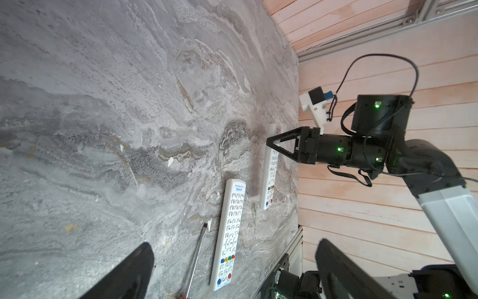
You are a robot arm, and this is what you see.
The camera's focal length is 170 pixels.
In the gripper's forward direction, the gap from the tips to the white remote control near (233, 202) measures 0.18 m.
